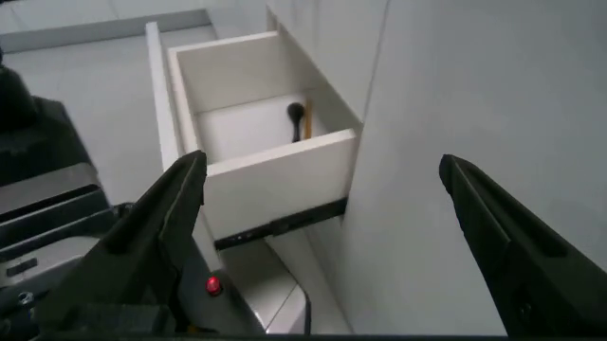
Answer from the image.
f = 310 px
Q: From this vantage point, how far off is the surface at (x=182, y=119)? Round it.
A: 0.43m from the camera.
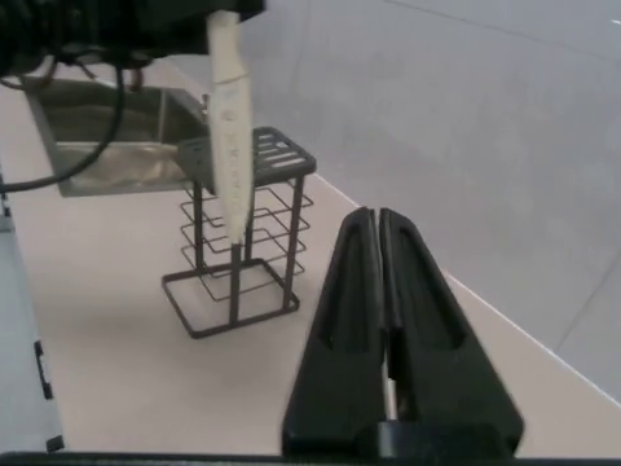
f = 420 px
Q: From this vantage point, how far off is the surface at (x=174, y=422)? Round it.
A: 0.44m from the camera.
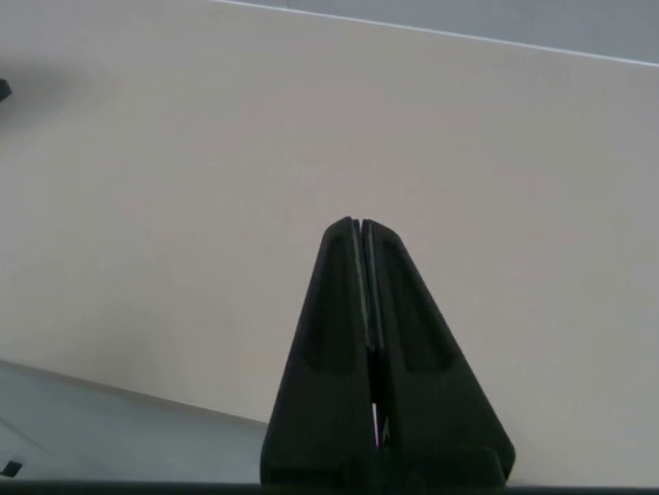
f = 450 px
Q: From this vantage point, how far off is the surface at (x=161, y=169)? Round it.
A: 0.44m from the camera.
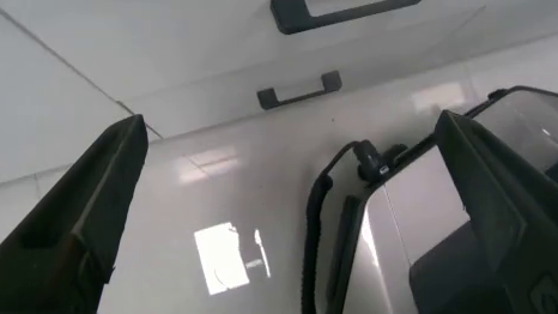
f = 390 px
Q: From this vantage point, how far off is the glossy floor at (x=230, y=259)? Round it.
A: 0.64m from the camera.
